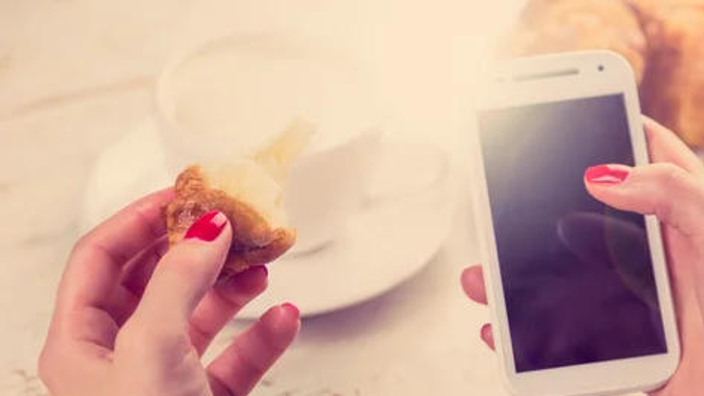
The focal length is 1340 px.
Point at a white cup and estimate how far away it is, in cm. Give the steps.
Location: (250, 109)
Edges: (170, 64), (372, 171)
Size in pixels = √((372 - 170)² + (171 - 64)²) = 229 px
True size ≈ 9.7 cm
Distance from the camera = focal length × true size / size in pixels = 1340 × 9.7 / 229 = 56.8 cm
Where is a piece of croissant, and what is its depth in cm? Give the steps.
Location: (241, 201)
Edges: (170, 244), (311, 134)
Size in pixels = √((311 - 170)² + (244 - 134)²) = 179 px
True size ≈ 6.6 cm
Distance from the camera = focal length × true size / size in pixels = 1340 × 6.6 / 179 = 49.4 cm
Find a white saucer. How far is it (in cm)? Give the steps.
Location: (329, 267)
Edges: (88, 186), (436, 249)
Size in pixels = √((436 - 88)² + (249 - 186)²) = 354 px
True size ≈ 15.4 cm
Distance from the camera = focal length × true size / size in pixels = 1340 × 15.4 / 354 = 58.3 cm
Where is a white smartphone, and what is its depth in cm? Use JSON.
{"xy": [567, 235], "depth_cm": 55.2}
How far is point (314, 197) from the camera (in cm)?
54.9
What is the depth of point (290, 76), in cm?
57.6
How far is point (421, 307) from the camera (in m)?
0.577
